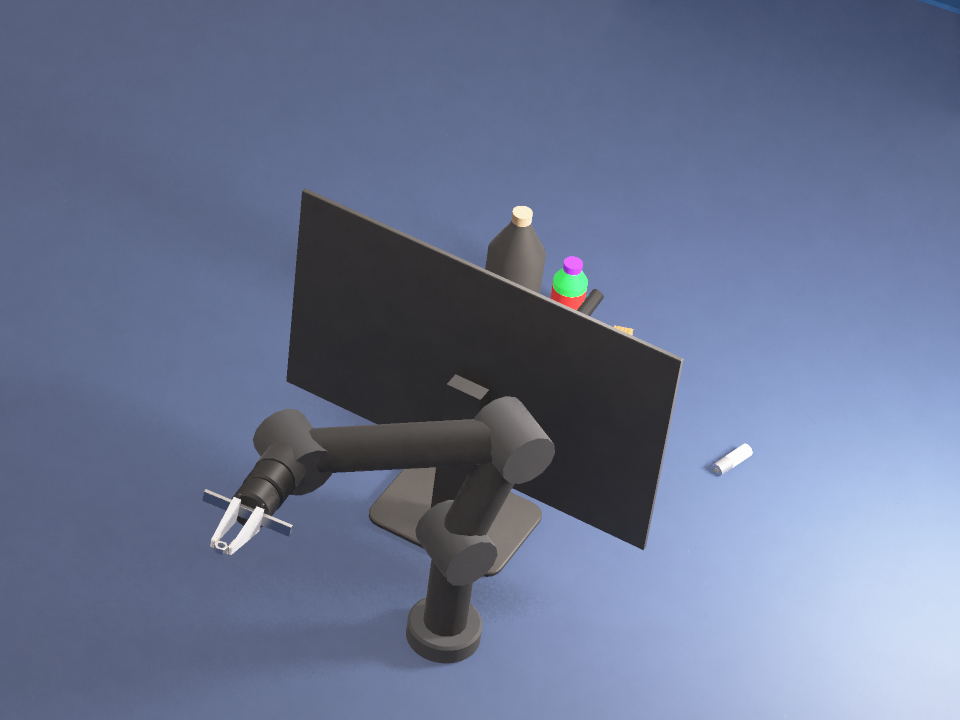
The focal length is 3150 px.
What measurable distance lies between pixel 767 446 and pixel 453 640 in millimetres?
677

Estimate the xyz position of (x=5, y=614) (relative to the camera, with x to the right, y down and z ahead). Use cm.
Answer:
(-66.6, 35.7, 443.0)

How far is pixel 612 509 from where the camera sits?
4473mm

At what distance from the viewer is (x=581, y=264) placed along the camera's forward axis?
4919 mm

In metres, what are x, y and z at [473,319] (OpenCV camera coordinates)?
(-0.009, -0.056, 4.392)

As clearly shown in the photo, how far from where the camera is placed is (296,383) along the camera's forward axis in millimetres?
4659

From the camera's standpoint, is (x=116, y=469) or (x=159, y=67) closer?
(x=116, y=469)

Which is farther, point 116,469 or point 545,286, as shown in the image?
point 545,286

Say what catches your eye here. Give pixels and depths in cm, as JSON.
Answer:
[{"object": "battery", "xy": [731, 459], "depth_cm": 477.7}]

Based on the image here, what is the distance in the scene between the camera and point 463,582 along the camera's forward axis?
4.342 meters

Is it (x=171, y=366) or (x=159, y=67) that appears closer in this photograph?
(x=171, y=366)

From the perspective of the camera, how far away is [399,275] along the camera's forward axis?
4.416 m

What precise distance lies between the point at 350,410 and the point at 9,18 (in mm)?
1197

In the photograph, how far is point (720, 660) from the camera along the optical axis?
4504mm

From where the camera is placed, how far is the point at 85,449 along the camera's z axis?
4.682 meters

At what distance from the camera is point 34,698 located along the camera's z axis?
432.4 centimetres

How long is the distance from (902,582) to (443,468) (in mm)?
703

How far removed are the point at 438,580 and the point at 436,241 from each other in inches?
35.04
